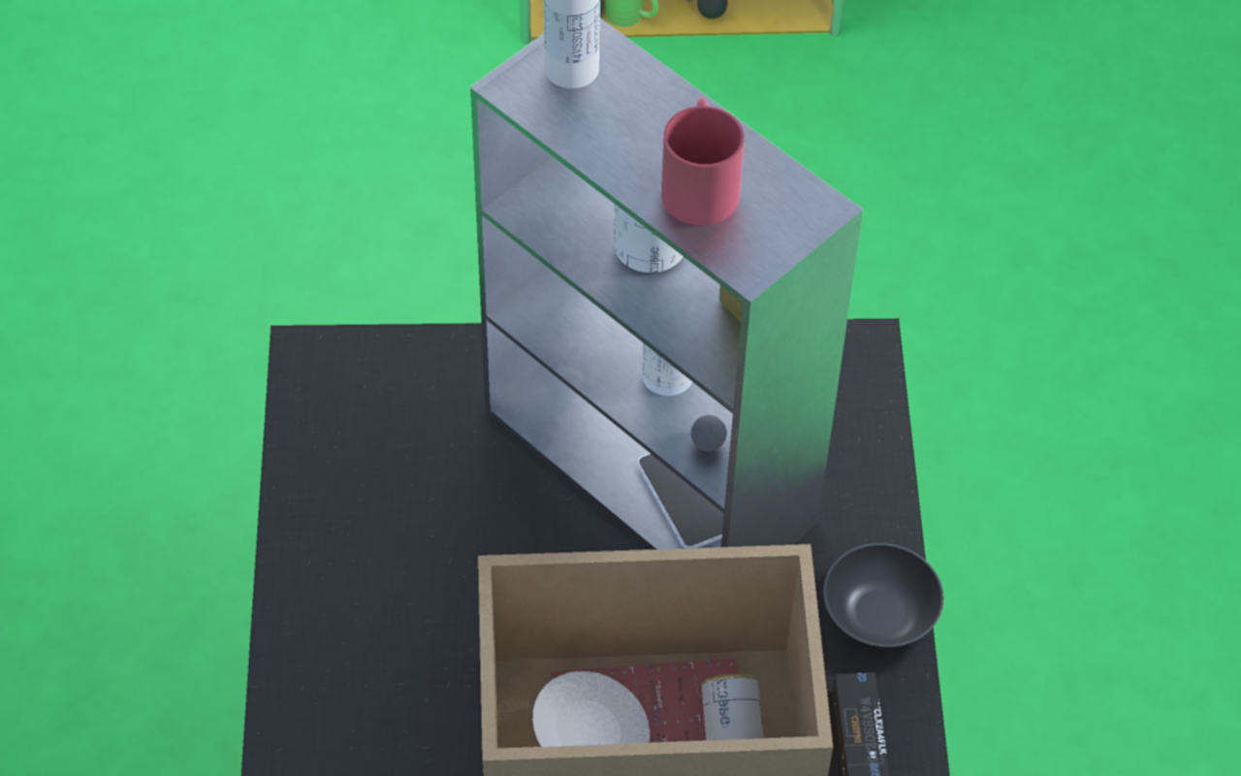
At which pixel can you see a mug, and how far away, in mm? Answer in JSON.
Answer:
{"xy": [702, 164], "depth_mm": 2763}

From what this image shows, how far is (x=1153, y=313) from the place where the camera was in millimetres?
4369

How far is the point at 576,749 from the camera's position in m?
2.801

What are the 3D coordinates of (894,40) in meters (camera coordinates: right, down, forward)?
(0.501, -0.636, 4.726)

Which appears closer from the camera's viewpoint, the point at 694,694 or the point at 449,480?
the point at 694,694

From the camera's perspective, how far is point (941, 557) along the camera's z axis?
4.081 m

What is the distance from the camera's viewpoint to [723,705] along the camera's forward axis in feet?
9.730

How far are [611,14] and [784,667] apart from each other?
6.256 ft

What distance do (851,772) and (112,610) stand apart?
1.462 m

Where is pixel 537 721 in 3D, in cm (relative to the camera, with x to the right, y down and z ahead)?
(-9.6, 38.5, 298.7)

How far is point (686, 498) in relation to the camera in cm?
323.3

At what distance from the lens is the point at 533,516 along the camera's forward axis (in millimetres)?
3236

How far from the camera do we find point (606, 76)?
284.0 cm

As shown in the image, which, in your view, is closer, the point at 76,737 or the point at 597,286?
the point at 597,286

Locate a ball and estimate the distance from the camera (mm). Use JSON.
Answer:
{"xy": [709, 433], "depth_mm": 3008}

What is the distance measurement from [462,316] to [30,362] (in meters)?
0.719

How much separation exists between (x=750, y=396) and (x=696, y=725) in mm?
449

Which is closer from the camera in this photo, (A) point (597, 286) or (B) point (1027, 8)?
(A) point (597, 286)

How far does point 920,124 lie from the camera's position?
15.118 feet
